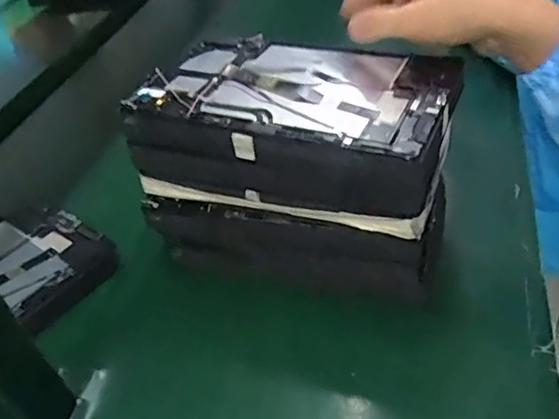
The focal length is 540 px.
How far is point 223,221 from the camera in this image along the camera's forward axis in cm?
46.6

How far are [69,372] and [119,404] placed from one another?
51 mm

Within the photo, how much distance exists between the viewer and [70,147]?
2.28 m

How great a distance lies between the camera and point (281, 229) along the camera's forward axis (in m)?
0.45

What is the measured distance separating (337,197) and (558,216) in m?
0.72

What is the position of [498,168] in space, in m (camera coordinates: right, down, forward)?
(0.245, -0.045, 0.605)

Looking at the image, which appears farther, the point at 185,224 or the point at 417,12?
the point at 185,224

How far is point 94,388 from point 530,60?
0.41 meters

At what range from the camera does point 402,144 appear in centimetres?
35.7

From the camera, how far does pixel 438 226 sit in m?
0.49

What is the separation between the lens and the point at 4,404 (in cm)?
34.4

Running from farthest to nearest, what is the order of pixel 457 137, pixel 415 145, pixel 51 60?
pixel 51 60 > pixel 457 137 > pixel 415 145

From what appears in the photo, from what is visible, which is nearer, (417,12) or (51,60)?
(417,12)

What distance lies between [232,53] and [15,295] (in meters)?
0.29

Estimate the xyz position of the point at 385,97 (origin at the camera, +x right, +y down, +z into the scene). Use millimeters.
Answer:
(80, -85, 417)

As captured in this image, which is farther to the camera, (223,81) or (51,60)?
(51,60)

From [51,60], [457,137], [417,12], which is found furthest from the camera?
[51,60]

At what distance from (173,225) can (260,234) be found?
0.265 feet

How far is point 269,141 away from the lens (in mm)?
391

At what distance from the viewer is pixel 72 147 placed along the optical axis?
2281 mm

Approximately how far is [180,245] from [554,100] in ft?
1.09

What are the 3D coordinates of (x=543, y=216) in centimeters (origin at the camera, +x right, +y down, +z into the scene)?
(48.2, 1.3, 98.0)

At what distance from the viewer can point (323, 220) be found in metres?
0.43
